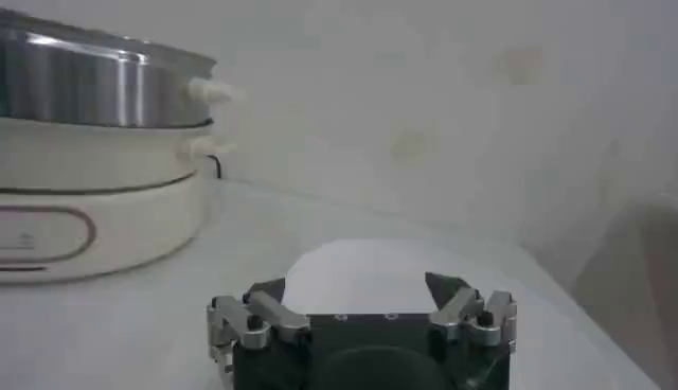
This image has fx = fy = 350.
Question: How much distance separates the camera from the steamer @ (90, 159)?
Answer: ~29.5 centimeters

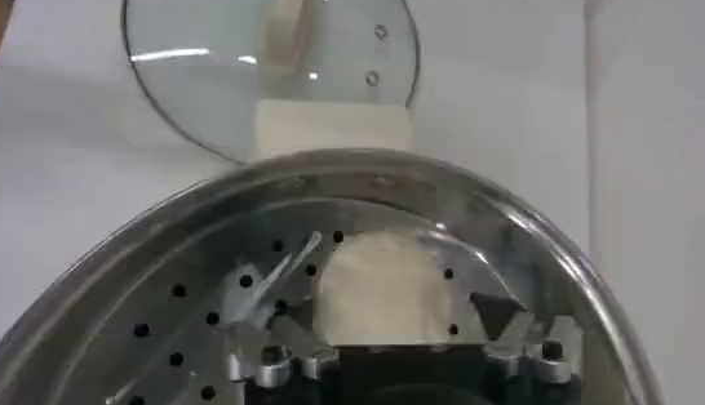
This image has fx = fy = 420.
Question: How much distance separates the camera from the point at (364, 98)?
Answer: ~43.8 centimeters

